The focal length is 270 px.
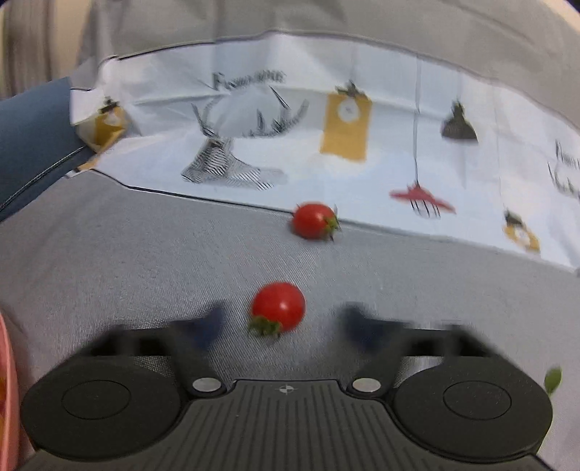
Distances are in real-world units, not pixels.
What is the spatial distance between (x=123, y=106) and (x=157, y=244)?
313mm

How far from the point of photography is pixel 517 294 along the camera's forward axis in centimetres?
16.8

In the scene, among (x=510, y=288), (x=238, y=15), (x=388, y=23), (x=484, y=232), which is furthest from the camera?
(x=238, y=15)

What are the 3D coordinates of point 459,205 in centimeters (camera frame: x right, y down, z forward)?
(20.2, -4.4, 27.1)

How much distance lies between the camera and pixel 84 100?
0.286 m

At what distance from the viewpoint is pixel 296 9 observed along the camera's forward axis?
0.279 meters

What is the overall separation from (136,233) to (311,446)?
8.95 inches

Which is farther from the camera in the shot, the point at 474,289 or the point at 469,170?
the point at 469,170

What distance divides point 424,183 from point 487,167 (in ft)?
0.397

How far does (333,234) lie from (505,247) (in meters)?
0.190

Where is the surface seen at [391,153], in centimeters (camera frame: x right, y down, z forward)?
(13.8, -11.9, 32.9)

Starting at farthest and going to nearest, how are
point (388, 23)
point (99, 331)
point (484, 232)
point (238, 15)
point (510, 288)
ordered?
point (238, 15) > point (388, 23) > point (484, 232) > point (510, 288) > point (99, 331)

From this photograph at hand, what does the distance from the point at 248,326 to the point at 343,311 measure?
59 millimetres

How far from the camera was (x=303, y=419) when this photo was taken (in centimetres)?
4.7

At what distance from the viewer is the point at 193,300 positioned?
166mm

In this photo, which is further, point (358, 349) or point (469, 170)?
point (469, 170)

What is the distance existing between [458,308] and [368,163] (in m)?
0.216

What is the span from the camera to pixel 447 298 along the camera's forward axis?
17.0 cm

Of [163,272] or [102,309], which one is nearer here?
[102,309]

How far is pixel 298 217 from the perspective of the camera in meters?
0.212

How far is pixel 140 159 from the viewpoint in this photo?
0.321 meters

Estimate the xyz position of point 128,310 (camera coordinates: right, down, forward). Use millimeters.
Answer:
(-105, 45, 154)

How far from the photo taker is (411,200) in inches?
10.68
